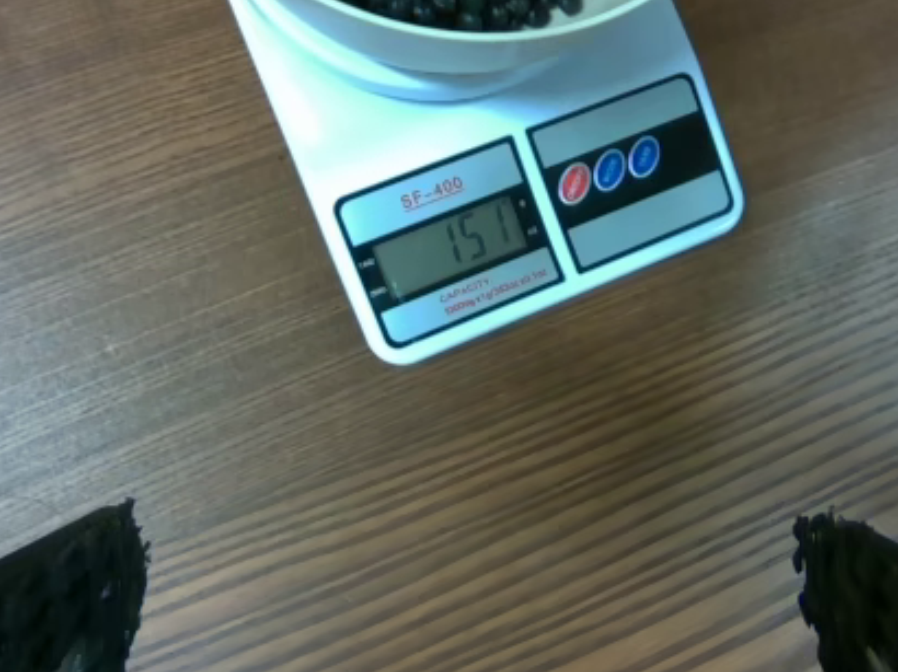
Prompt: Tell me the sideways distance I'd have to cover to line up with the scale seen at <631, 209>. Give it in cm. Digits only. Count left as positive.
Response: -5.2

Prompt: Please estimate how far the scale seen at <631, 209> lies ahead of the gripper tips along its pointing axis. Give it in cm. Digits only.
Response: 18.0

